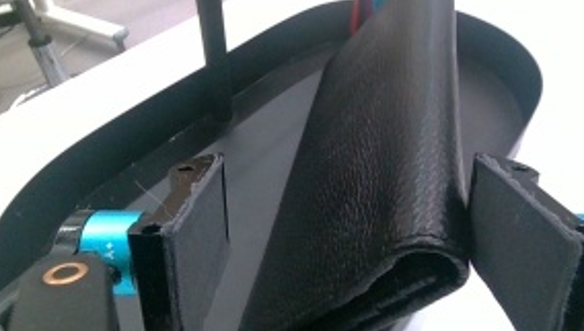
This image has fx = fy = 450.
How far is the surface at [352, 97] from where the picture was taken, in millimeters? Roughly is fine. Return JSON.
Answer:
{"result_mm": 187}
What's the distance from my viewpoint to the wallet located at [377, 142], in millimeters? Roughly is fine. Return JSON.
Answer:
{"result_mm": 145}
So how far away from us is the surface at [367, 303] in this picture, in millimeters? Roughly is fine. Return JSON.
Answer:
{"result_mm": 108}
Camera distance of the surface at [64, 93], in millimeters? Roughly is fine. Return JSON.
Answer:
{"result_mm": 308}
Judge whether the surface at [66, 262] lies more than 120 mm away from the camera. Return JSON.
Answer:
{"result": false}
